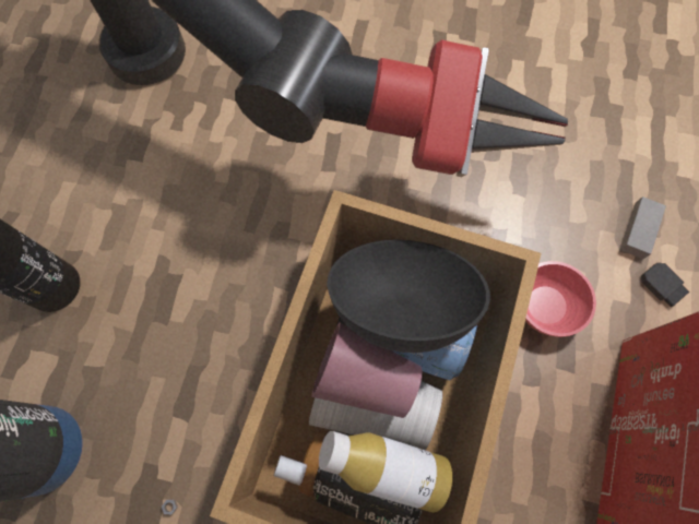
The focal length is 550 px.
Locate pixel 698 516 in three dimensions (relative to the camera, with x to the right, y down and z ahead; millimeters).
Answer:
(249, 182, 395)

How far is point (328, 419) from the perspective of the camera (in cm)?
50.4

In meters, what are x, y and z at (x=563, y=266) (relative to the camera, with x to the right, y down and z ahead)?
(0.229, 0.005, 0.591)

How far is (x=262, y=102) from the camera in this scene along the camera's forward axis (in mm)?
466

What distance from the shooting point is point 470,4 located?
0.741 m

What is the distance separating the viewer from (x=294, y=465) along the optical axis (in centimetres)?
48.2

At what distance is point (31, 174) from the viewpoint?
660mm

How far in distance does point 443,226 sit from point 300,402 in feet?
0.773

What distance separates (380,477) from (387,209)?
0.235 meters

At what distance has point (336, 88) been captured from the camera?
467 millimetres

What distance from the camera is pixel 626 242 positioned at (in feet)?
2.024

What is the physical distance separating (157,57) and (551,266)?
0.527 m

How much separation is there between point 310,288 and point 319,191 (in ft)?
0.624

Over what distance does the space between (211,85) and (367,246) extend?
0.338 meters

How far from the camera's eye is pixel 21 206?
64.6 centimetres

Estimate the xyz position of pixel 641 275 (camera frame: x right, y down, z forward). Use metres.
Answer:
(0.327, 0.015, 0.617)

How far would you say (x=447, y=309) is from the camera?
0.505 m
